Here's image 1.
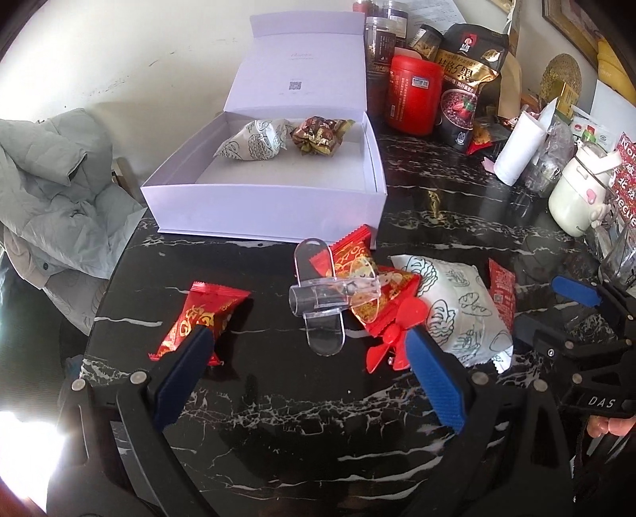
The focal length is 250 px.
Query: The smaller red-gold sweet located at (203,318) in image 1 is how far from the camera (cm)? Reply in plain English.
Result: 14.1 centimeters or so.
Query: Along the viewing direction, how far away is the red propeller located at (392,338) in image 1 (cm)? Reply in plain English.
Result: Maybe 13.4 centimeters.
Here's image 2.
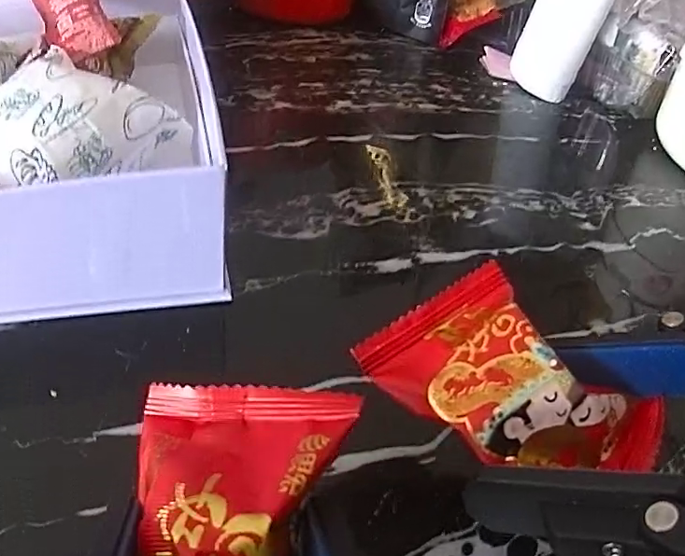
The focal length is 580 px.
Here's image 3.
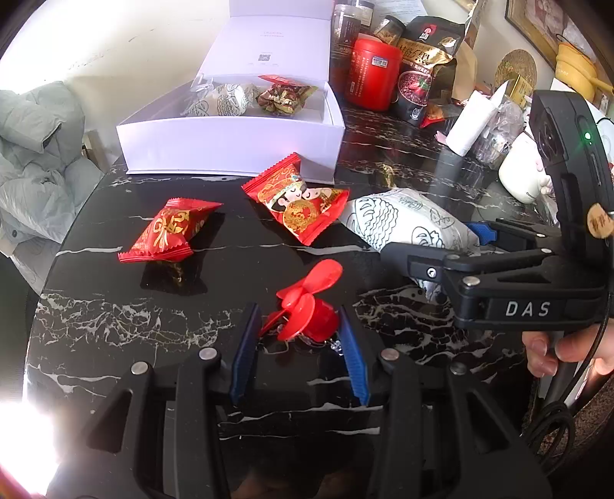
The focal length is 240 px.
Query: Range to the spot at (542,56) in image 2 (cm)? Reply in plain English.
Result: Its depth is about 39.9 centimeters.
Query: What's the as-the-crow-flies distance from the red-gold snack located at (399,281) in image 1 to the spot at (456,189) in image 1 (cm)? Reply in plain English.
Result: The distance is about 21.8 centimeters.
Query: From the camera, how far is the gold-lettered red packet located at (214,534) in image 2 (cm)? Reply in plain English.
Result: The camera is 9.1 centimeters from the gold-lettered red packet located at (214,534) in image 2.
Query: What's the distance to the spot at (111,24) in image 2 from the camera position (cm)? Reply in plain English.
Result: Approximately 27.0 centimeters.
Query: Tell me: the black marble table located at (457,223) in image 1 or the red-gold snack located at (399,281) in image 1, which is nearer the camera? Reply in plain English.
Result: The red-gold snack sits closer.
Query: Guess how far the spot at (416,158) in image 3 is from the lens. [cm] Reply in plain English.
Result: Roughly 29.1 centimeters.
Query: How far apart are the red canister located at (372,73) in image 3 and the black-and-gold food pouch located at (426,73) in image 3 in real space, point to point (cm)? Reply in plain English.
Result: Straight line: 11.9 centimeters.
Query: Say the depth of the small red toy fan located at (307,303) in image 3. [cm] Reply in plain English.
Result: I'd say 10.5 centimeters.
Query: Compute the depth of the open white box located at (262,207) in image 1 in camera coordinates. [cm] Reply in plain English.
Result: 19.1 centimeters from the camera.
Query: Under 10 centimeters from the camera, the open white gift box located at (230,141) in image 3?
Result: No.
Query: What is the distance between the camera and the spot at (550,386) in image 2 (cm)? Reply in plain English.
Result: Looks like 13.3 centimeters.
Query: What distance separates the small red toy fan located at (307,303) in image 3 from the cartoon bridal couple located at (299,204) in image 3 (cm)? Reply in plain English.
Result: About 8.3 centimeters apart.
